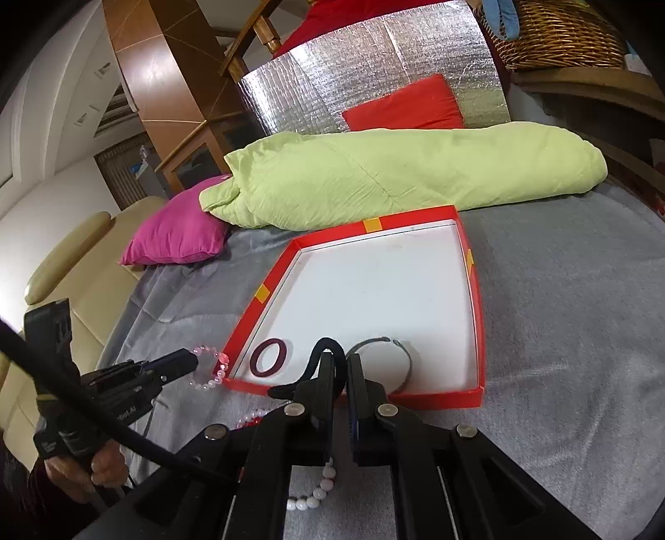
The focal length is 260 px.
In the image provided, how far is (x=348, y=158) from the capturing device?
0.392 metres

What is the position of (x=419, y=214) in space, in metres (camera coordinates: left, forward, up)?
(-0.115, 0.334, 0.111)

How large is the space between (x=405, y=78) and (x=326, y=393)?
1.013m

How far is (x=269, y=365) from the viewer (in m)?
0.264

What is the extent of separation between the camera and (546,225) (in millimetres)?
252

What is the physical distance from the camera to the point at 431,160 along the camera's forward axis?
340 mm

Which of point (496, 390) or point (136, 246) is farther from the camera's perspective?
point (136, 246)

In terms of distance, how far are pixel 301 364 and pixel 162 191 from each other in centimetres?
457.5

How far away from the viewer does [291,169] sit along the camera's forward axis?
1.426ft

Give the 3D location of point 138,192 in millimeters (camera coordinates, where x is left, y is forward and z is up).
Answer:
(3551, 3275, 1802)

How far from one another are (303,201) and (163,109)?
993 millimetres

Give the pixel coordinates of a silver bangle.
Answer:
(389, 362)

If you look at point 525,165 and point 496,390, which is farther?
point 525,165

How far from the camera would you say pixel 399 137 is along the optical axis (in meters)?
0.371

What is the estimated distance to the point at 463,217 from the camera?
339mm

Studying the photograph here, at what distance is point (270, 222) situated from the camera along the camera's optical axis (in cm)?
49.3

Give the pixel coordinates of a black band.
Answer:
(323,346)

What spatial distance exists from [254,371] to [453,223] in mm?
317

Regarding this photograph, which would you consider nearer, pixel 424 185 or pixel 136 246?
pixel 424 185

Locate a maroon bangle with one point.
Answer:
(269,358)
